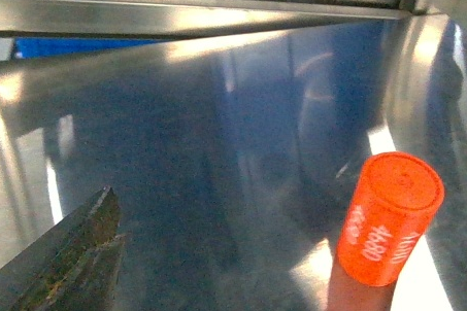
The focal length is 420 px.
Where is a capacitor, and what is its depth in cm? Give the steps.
Pixel: (391, 217)
Opposite edges: (351, 200), (419, 237)
Span in pixels = sqrt((419 - 351)^2 + (237 - 200)^2) = 77 px
Actual span: about 4.4 cm
Depth = focal length * actual span / span in pixels = 420 * 4.4 / 77 = 24.0 cm
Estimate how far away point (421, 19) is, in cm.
63.3
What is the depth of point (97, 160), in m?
0.359
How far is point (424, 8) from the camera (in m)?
0.610
